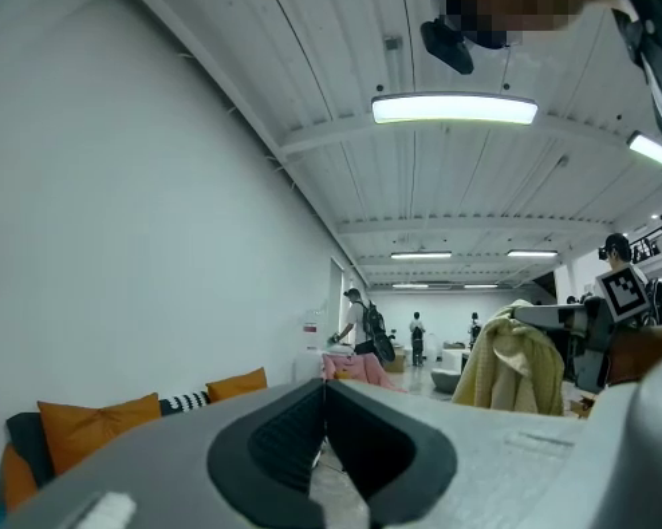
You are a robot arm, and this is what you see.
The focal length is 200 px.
Q: Let me know the depth of the spot at [319, 165]. Report lengths in meters. Tell me briefly.
A: The camera is 2.22 m from the spot at [319, 165].
Q: From the spot at [422, 243], how far is the spot at [428, 235], in meters? Tell me briefly.
A: Best guess: 0.36 m.
Q: Work out which of the spot at [215, 257] and the spot at [428, 235] is closer to the camera. Tell me briefly.
A: Pretty sure it's the spot at [215, 257].
Q: Estimate depth: the spot at [467, 259]. Report lengths in meters. Tell me briefly.
A: 4.16 m, roughly.
Q: what's the real distance the spot at [331, 130] to the spot at [319, 165]
Report lengths in meters. Tell me briefly.
A: About 0.63 m, straight-line.
Q: How much more remote from the camera is the spot at [422, 243] than the spot at [331, 130], in meters? Tell me briefly.
A: About 2.29 m.
Q: depth from camera for the spot at [359, 196]
Report lengths in meters. Tell me briefly.
A: The camera is 2.73 m from the spot at [359, 196].
